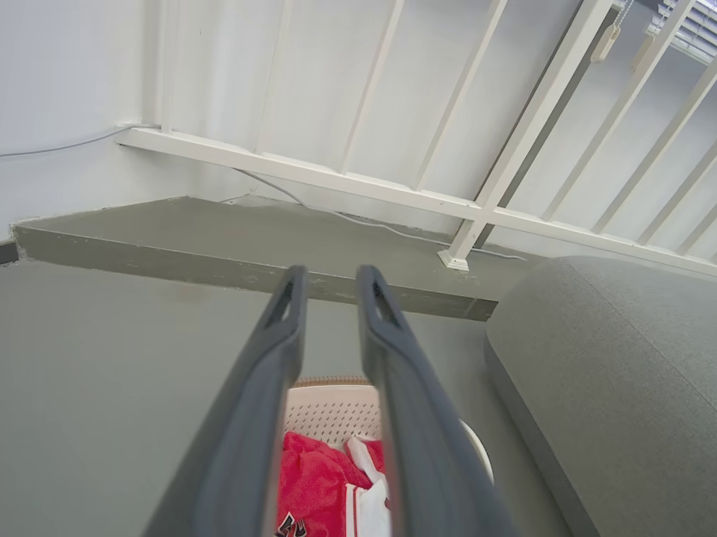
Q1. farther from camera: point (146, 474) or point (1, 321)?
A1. Point (1, 321)

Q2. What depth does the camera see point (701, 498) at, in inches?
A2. 16.2 inches

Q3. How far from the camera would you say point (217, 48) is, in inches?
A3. 28.8 inches

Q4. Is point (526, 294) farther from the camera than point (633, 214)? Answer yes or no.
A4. No

